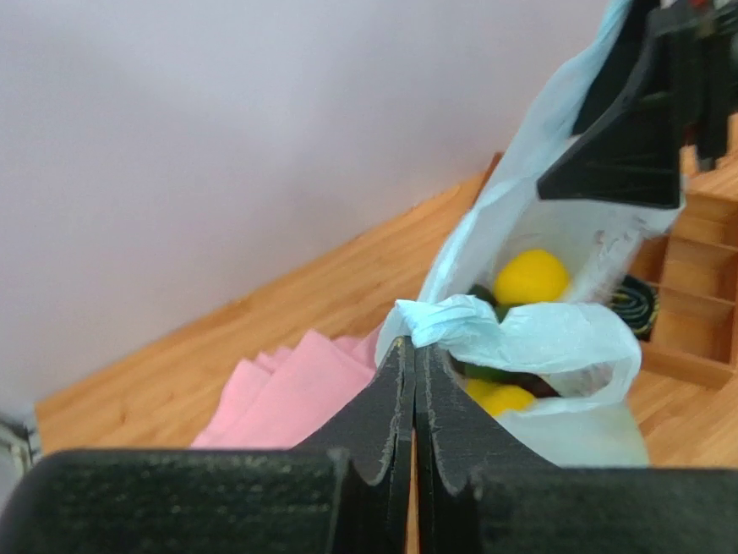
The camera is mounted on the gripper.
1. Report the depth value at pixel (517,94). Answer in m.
0.768 meters
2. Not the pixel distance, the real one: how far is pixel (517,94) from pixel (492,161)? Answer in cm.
10.3 centimeters
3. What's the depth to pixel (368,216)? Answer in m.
0.793 meters
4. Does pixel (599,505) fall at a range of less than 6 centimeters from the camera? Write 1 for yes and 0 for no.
1
